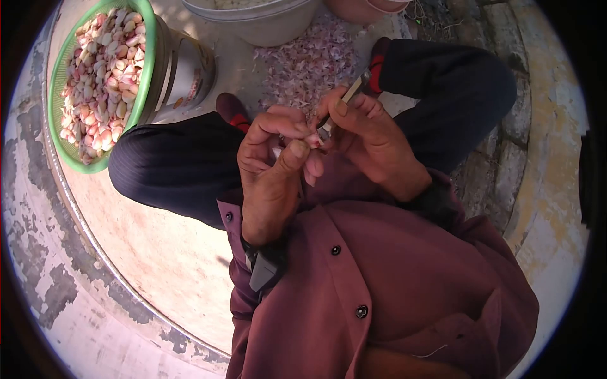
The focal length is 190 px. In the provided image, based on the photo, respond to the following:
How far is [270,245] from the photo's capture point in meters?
0.234

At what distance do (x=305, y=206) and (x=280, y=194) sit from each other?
0.116 metres

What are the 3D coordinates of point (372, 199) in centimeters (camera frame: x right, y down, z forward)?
(10.8, 2.7, 26.8)

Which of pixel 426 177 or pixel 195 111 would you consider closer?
pixel 426 177

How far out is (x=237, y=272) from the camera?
253mm

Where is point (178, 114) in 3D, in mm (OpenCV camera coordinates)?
(-441, -245, 585)

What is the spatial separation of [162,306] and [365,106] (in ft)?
7.458

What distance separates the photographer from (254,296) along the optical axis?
0.819 ft

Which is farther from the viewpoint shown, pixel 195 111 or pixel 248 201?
pixel 195 111

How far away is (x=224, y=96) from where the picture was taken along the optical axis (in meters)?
0.566

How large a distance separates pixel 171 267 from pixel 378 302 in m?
1.306

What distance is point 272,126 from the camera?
0.527ft

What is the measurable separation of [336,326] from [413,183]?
0.175 m

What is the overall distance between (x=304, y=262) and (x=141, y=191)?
0.771ft

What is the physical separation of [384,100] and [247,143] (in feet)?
2.080

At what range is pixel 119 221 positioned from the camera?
2.642 ft

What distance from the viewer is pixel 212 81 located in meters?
0.534

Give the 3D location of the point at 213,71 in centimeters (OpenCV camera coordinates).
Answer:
(-27.3, -35.2, 51.2)

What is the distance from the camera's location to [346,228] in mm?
216

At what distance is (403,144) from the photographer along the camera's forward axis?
0.175 metres
